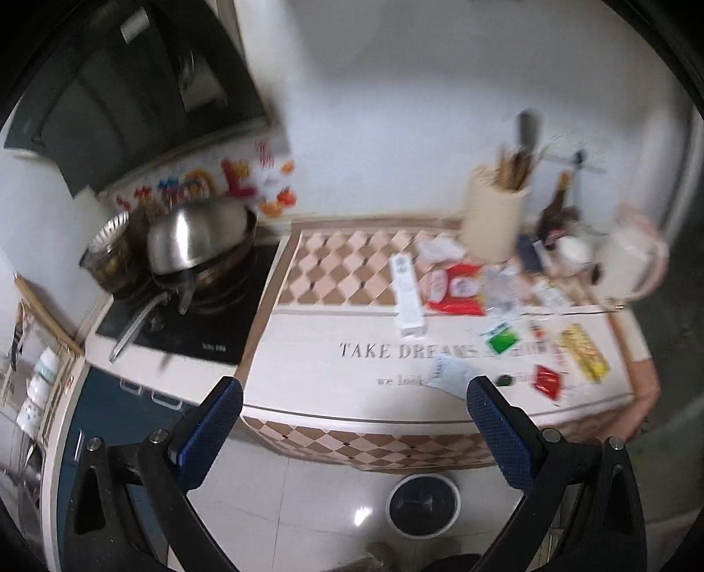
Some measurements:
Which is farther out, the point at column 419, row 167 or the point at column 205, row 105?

The point at column 419, row 167

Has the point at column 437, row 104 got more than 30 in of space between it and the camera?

No

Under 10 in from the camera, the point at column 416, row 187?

No

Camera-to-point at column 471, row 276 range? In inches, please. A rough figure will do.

About 24 in

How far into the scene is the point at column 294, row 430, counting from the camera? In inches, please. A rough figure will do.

About 18 in

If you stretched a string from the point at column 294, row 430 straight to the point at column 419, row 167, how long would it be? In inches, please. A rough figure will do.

About 27 in

